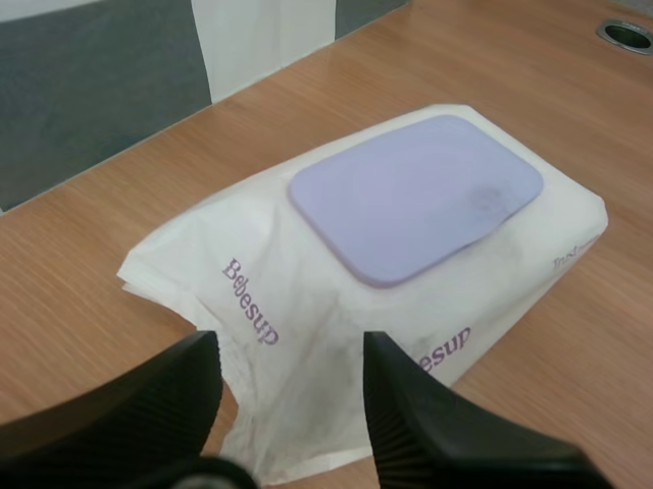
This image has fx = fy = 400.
Operator: Find the difference in distance from the camera, the surface at x=110, y=277 versus the pack at x=306, y=306. Roughly is fine.
Robot: 0.07 metres
Operator: How much distance lies between the pack at x=306, y=306 and the lid at x=414, y=195, point to point? Roughly is fine.
Robot: 0.07 metres
Operator: From this vantage point, how far off is the surface at x=378, y=143? Roughly is fine.
Robot: 0.19 metres
Operator: Would the surface at x=469, y=61 be farther from the viewpoint than the lid at x=414, y=195? Write 1 for yes and 0 for no.
Robot: 1
Operator: What's the as-the-crow-flies distance from the surface at x=472, y=289 to the surface at x=110, y=277? Roughly is fine.
Robot: 0.18 metres
Operator: Let me know the depth of the surface at x=514, y=252. Roughly is fine.
Robot: 0.16 metres
Operator: depth check: the surface at x=472, y=289 beyond the surface at x=528, y=315? Write 1 for yes and 0 for no.
Robot: 0
Operator: Can you estimate how far the surface at x=514, y=252 is from the surface at x=378, y=143? Roughly is fine.
Robot: 0.08 metres
